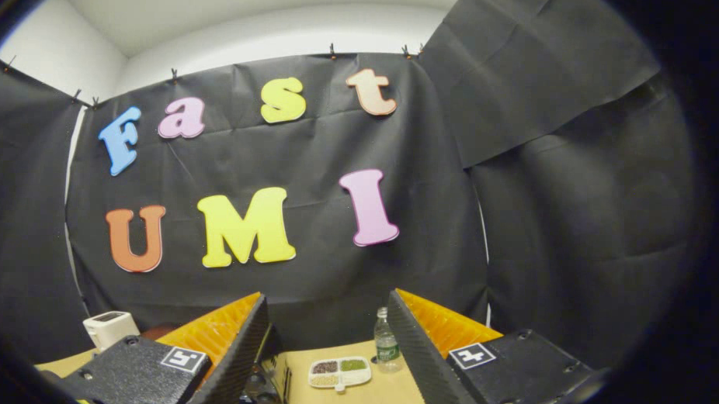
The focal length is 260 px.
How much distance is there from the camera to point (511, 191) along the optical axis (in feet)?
2.508

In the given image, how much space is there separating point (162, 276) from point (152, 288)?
0.085 metres

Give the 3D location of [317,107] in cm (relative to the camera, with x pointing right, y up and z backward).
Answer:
(-16.6, 45.2, -97.6)

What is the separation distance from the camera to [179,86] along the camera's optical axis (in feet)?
2.786

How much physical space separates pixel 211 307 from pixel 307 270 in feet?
1.331

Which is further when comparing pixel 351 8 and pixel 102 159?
pixel 351 8

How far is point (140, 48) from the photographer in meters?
0.932

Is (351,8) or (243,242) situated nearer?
(243,242)

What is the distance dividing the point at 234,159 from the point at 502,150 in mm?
998

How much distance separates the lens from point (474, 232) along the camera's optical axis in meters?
0.948

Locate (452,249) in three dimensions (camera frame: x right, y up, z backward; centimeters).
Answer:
(37.1, -20.9, -93.0)

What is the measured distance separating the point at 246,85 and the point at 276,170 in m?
0.498

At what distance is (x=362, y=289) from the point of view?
34.10 inches

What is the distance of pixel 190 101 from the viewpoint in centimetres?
84.6

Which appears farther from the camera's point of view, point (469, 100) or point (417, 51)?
point (417, 51)

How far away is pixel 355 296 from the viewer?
0.857m

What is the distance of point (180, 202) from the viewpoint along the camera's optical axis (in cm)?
78.6
